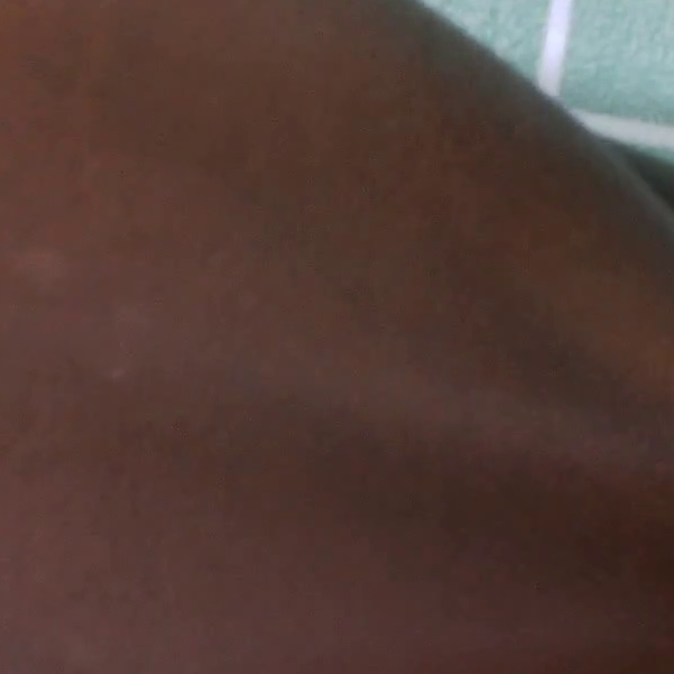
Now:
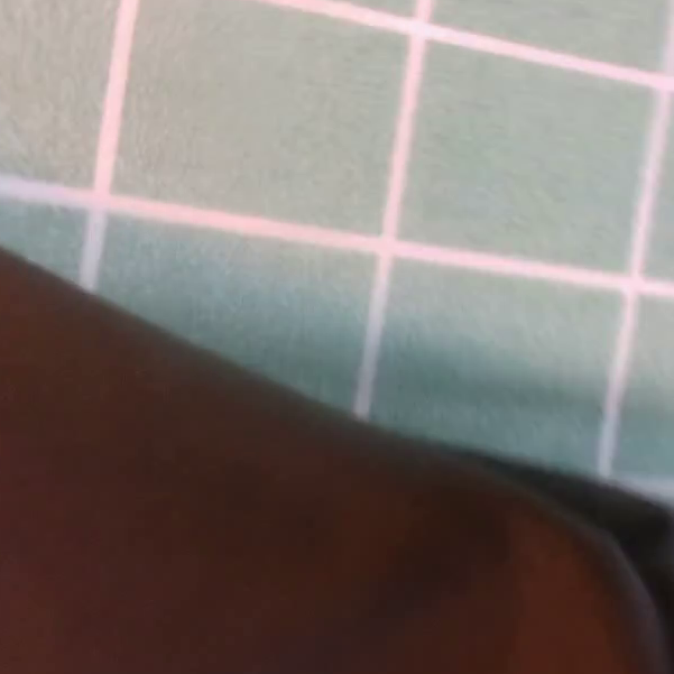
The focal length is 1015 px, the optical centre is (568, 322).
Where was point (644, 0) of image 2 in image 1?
out of view
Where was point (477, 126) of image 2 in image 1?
out of view
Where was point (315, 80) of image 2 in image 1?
out of view
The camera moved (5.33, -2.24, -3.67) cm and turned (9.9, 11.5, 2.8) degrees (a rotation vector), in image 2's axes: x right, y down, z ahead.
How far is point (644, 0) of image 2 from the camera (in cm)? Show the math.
Match in image 1: out of view, so can't triangulate
Depth ≈ 18.9 cm
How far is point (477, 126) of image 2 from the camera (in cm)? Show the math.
Match in image 1: out of view, so can't triangulate
Depth ≈ 18.3 cm
